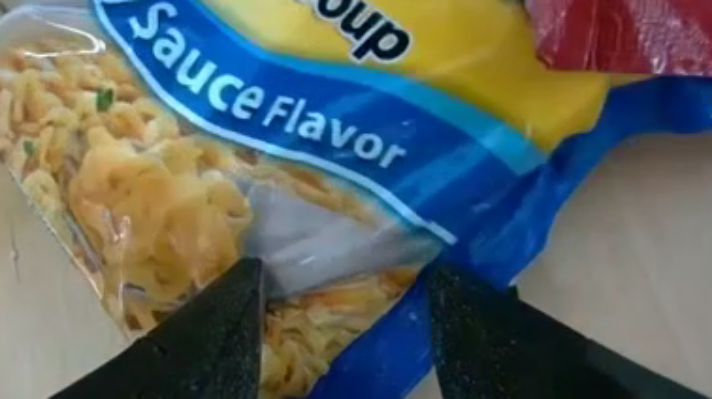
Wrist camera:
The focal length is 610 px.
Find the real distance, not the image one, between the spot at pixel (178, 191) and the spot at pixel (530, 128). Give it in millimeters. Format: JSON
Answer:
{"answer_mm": 61}
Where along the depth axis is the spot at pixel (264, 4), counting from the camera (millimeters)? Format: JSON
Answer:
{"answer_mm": 109}
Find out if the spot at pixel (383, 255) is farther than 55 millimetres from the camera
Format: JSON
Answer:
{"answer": true}
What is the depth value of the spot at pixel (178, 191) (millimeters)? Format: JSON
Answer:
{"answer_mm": 106}
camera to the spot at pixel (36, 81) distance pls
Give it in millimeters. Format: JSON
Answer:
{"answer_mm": 113}
